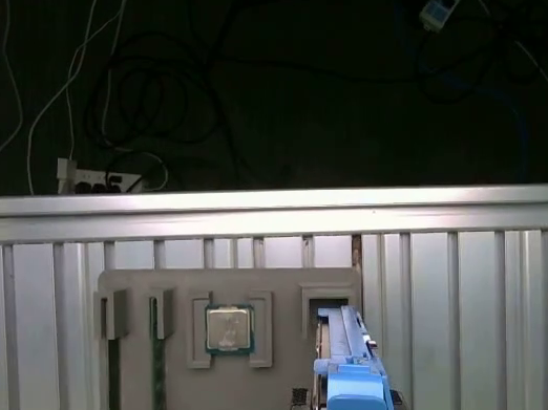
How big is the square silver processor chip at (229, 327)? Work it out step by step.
Actual size ≈ 3.6 cm
Edges: (229, 306), (229, 352)
Size in the image = 352 - 306 = 46 px
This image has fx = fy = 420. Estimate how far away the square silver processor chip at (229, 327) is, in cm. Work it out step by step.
Distance = focal length * actual size / size in the image = 420 * 3.6 / 46 = 32.9 cm
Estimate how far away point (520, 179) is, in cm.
119.7
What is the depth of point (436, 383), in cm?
34.5
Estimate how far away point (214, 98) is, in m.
1.15
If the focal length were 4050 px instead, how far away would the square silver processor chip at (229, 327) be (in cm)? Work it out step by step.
Distance = focal length * actual size / size in the image = 4050 * 3.6 / 46 = 317.0 cm
